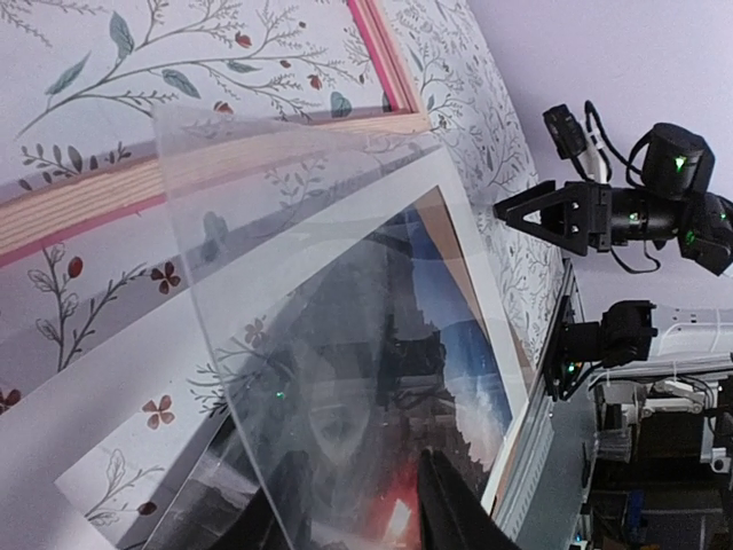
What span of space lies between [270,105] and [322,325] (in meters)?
0.123

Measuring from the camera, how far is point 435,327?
27.9 centimetres

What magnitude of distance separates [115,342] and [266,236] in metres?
0.085

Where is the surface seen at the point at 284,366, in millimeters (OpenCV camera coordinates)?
(-36, 45, 176)

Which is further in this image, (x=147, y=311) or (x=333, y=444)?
(x=333, y=444)

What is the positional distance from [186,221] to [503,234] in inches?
14.23

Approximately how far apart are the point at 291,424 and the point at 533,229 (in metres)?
0.275

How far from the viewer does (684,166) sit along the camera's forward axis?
0.277 metres

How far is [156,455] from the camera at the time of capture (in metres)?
0.129

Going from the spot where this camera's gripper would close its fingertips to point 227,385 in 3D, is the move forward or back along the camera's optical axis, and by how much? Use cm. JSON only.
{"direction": "forward", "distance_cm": 6.1}

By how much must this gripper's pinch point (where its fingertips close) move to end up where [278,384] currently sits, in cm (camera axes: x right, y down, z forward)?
(-3.9, 0.1, 7.7)

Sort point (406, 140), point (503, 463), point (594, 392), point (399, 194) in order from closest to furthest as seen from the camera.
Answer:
point (399, 194), point (406, 140), point (503, 463), point (594, 392)

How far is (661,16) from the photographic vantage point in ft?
1.305

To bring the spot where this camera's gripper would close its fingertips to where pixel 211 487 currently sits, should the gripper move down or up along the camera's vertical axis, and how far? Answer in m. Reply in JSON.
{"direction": "down", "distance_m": 0.041}

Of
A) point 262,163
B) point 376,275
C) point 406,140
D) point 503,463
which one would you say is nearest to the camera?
point 262,163

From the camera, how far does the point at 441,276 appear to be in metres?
0.296

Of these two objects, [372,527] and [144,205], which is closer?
[144,205]

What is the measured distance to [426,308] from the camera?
0.897 ft

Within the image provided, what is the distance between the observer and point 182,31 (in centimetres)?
16.0

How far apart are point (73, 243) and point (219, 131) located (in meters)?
0.085

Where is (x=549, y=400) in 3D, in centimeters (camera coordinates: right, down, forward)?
(26.2, 18.4, 48.7)

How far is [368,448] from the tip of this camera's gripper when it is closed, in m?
0.123

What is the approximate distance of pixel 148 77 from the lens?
146 mm

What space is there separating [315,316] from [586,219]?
26.0 centimetres

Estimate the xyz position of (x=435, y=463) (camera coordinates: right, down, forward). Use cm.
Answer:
(1.7, 4.5, 8.3)

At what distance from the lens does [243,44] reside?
18.9 cm

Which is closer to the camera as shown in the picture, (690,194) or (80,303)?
(80,303)
